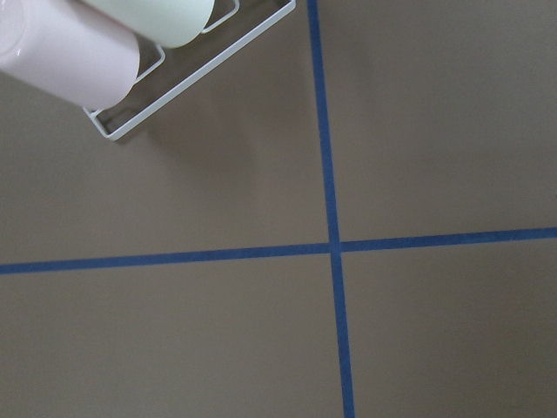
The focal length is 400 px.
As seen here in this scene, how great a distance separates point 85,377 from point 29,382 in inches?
2.25

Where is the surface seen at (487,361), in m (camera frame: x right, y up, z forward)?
(0.188, -0.135, 0.363)

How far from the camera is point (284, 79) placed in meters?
0.39

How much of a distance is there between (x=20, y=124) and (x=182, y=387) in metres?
0.30

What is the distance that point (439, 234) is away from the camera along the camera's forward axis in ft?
1.22

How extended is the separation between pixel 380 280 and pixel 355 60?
20.8cm

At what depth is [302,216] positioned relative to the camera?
379mm

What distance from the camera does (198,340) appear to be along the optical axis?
14.94 inches

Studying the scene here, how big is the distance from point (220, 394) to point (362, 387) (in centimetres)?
13.1

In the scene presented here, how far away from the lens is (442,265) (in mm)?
369

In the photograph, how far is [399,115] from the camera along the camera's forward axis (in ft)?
1.24

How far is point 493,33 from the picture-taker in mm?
377

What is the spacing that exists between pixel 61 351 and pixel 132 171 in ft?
0.61

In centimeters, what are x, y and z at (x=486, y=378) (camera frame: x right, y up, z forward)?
(18.7, -15.0, 36.2)

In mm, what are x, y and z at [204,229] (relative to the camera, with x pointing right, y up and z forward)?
(-71, -17, 384)

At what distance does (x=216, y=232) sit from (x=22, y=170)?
0.20 metres

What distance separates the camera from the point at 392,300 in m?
0.37

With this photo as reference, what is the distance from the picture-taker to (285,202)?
38.1 cm
